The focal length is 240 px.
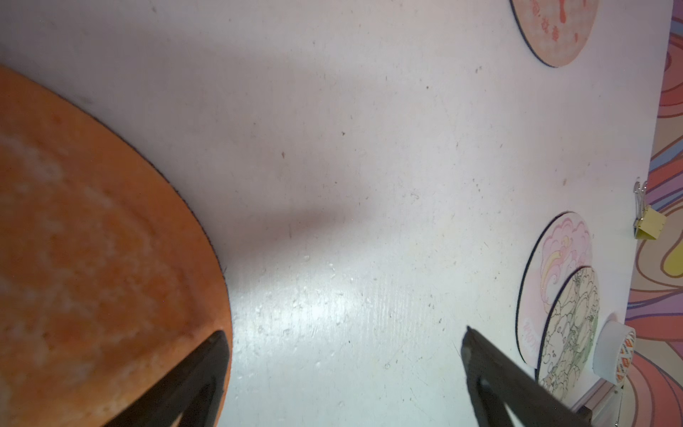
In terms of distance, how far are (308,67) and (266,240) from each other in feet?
0.274

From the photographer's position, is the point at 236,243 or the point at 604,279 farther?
the point at 604,279

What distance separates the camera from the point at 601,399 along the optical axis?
1.384 feet

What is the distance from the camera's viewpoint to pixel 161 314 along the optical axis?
98mm

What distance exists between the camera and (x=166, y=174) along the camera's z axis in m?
0.098

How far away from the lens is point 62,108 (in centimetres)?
7.8

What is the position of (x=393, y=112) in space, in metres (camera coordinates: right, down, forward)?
(0.032, -0.056, 0.147)

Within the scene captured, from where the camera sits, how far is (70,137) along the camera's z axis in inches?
3.14

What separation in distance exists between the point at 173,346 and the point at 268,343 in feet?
0.141

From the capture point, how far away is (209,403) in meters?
0.083

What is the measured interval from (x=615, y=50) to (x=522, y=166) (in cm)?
23.2

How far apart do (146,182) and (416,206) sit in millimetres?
146

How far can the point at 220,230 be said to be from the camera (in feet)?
0.358

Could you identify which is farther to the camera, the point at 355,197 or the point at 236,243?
the point at 355,197

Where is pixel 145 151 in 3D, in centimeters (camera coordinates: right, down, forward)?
(-7.7, -2.2, 9.3)

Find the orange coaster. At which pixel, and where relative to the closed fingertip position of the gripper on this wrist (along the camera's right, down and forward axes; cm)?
(92, 240), offset (-8.9, -4.0, -1.0)

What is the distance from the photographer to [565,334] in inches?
12.01

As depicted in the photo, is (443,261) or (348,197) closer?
(348,197)
